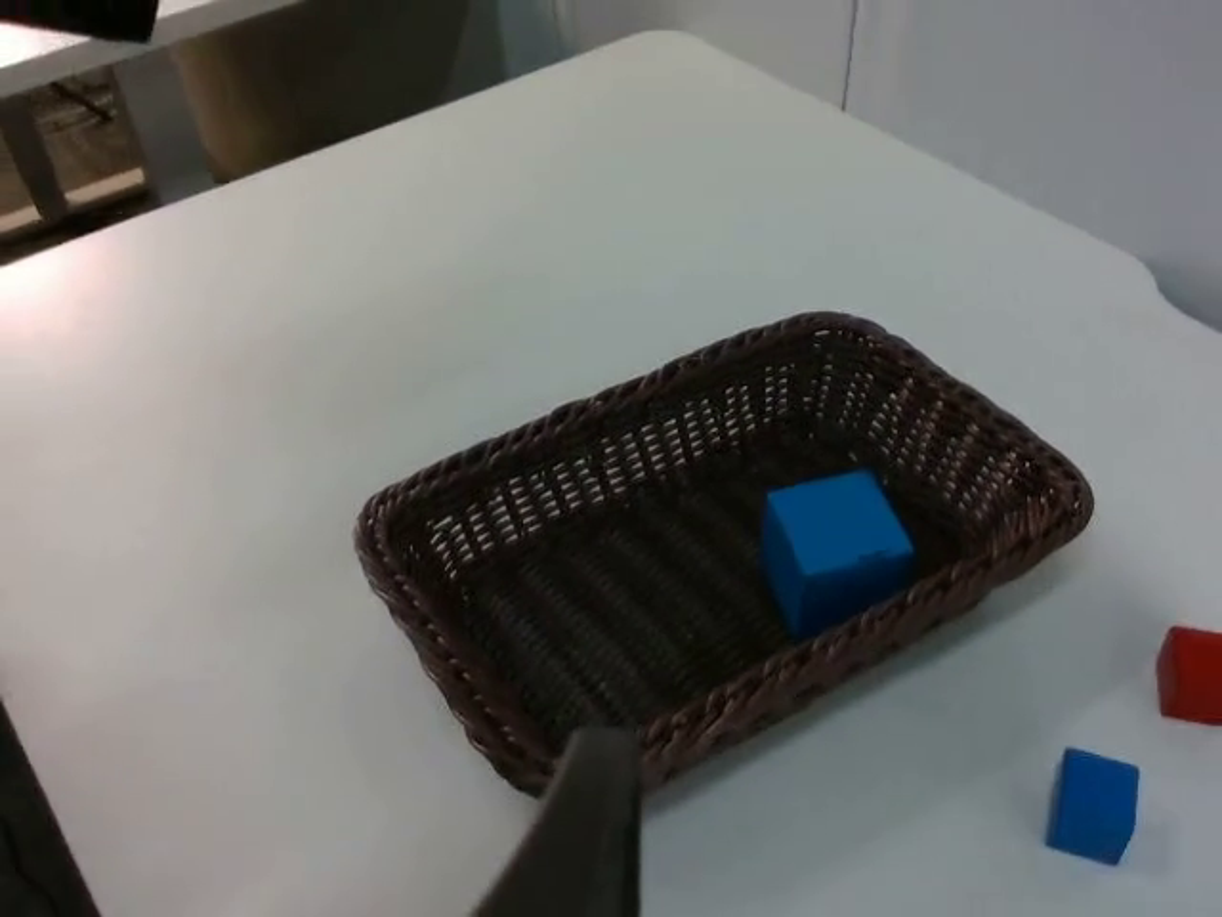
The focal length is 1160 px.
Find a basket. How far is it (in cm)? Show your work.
Pixel: (594, 419)
Edge pixels: (645, 377), (816, 697)
Apparent size = sqrt((816 - 645)^2 + (697 - 377)^2) = 363 px
Actual size: about 17.8 cm
Depth = focal length * actual size / apparent size = 1160 * 17.8 / 363 = 56.9 cm
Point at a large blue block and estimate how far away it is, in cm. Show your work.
Pixel: (835, 547)
Edge pixels: (765, 576), (897, 515)
Apparent size = sqrt((897 - 765)^2 + (576 - 515)^2) = 145 px
Actual size: about 6.8 cm
Depth = focal length * actual size / apparent size = 1160 * 6.8 / 145 = 54.4 cm
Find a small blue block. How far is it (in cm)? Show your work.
Pixel: (1093, 805)
Edge pixels: (1081, 856), (1106, 756)
Apparent size = sqrt((1106 - 1081)^2 + (856 - 756)^2) = 103 px
Actual size: about 4.1 cm
Depth = focal length * actual size / apparent size = 1160 * 4.1 / 103 = 46.2 cm
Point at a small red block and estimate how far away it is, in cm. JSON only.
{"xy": [1188, 673], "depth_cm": 49.6}
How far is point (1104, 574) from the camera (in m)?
0.572
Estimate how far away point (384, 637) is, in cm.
55.3
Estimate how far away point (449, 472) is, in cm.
54.1
